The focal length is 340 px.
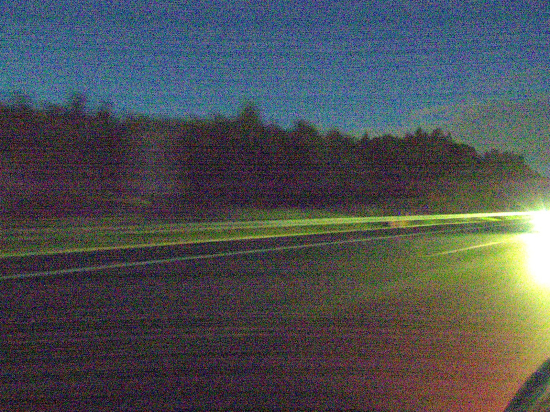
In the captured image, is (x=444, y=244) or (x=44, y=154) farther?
(x=44, y=154)

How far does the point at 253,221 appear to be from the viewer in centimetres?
1517

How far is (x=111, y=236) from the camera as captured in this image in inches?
462

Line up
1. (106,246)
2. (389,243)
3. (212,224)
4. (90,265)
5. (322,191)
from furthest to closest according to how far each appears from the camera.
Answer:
(322,191), (212,224), (389,243), (106,246), (90,265)

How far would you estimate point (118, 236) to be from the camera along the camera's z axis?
11.9m

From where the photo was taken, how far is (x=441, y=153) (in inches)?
2932

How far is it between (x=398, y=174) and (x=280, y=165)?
21.1 meters

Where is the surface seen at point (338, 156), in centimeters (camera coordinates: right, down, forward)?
(748, -569, 4055)

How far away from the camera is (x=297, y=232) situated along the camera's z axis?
16936 millimetres

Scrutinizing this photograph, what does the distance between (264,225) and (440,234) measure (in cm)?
866

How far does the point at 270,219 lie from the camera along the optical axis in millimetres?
15761

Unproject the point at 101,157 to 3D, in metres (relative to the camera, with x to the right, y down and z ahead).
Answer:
(-12.47, -3.38, 24.31)

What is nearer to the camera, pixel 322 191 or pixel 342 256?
pixel 342 256

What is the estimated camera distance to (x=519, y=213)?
141 feet

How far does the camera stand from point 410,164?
57.9 meters

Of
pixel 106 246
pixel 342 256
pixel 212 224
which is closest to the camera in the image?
pixel 342 256

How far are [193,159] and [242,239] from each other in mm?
14943

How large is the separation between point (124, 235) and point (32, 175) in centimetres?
1600

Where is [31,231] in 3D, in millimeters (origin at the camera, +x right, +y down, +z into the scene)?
(-7118, 717, 9930)

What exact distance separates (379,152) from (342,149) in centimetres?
1375

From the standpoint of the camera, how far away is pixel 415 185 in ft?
149

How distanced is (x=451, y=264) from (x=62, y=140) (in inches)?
1030
